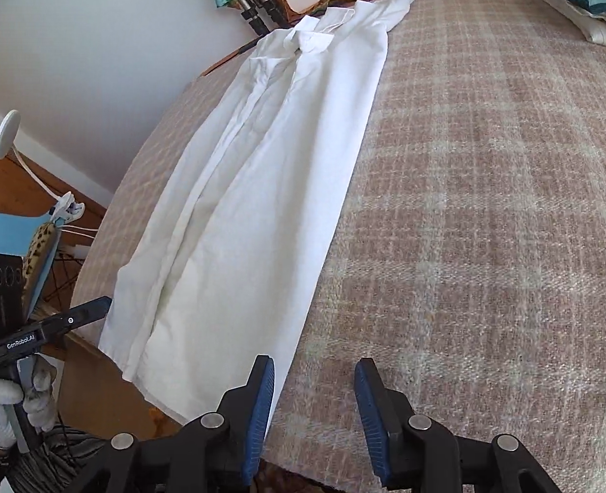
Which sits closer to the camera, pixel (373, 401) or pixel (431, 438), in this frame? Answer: Pixel (431, 438).
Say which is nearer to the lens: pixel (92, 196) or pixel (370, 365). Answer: Pixel (370, 365).
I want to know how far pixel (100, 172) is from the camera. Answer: Roughly 131.8 cm.
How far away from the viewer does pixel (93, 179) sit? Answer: Roughly 140.2 cm.
